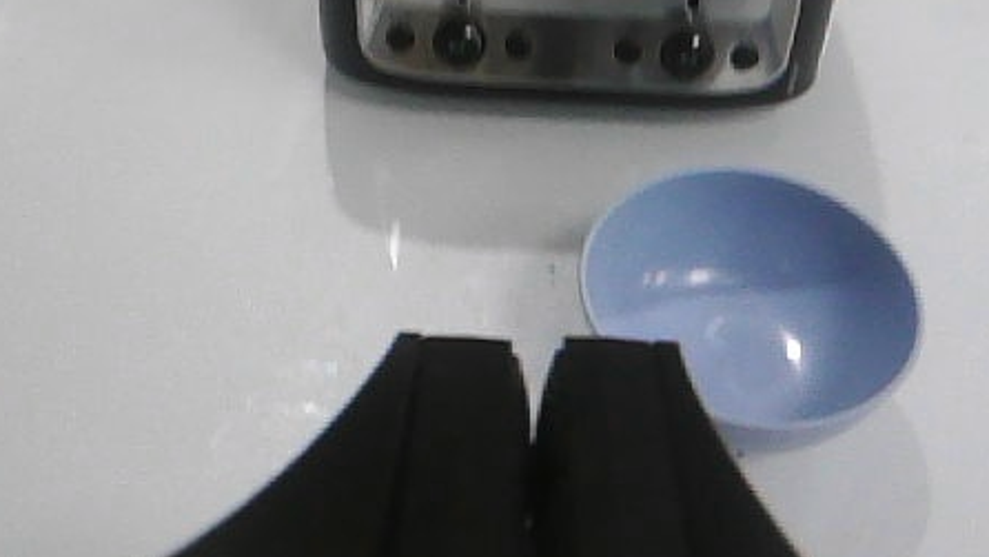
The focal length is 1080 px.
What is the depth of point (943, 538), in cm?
42.1
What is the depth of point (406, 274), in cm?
50.3
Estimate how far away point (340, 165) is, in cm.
55.5
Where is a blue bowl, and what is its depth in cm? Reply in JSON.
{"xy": [781, 294], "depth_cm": 48.8}
